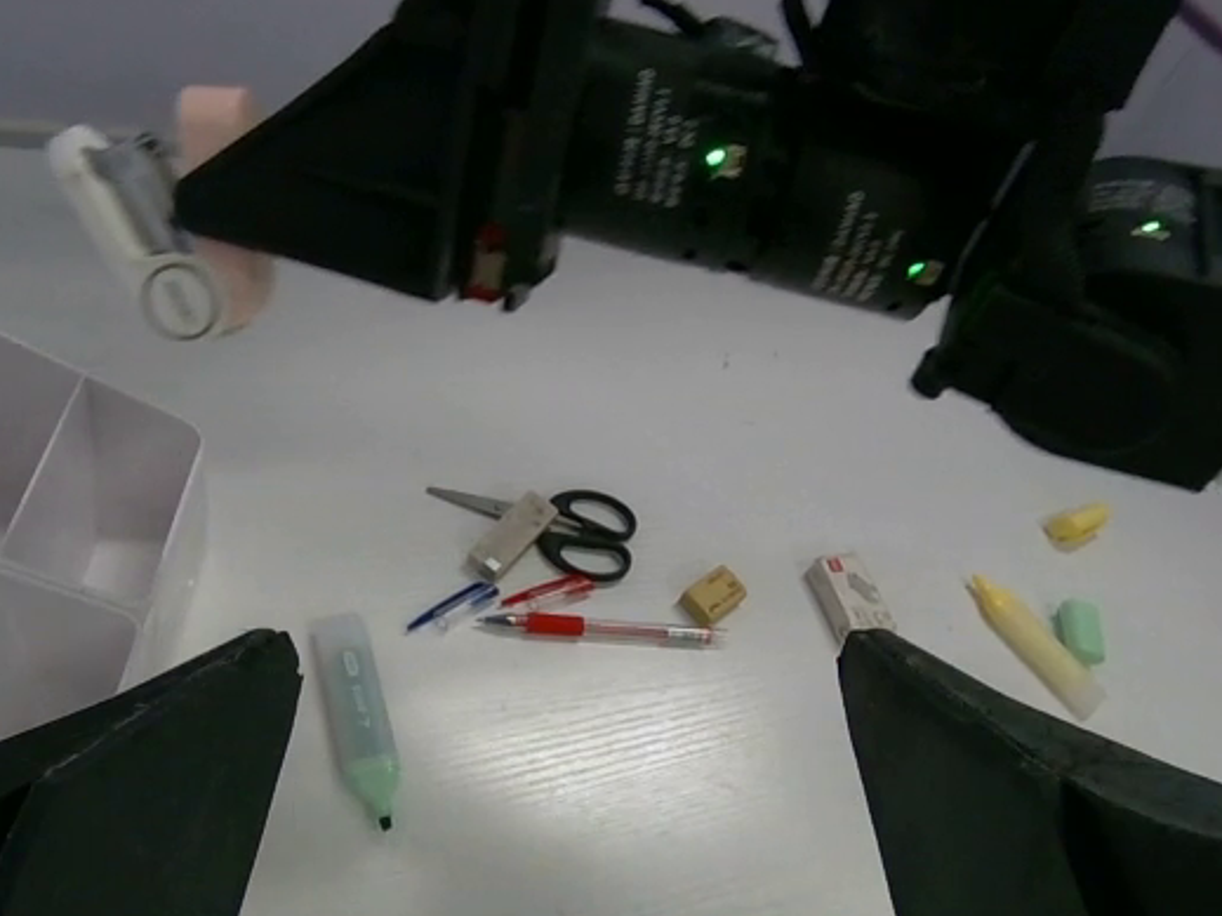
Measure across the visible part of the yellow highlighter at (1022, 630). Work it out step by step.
Actual size ≈ 10.3 cm
Opposite edges: (973, 578), (1096, 708)
Apparent size = √((1096 - 973)² + (708 - 578)²) = 179 px
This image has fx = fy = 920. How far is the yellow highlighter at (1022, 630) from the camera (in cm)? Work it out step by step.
Distance = focal length · actual size / apparent size = 920 · 10.3 / 179 = 52.9 cm
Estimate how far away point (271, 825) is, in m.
0.380
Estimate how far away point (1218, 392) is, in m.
0.218
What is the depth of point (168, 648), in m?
0.389
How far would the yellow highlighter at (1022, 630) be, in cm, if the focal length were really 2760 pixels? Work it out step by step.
Distance = focal length · actual size / apparent size = 2760 · 10.3 / 179 = 158.8 cm
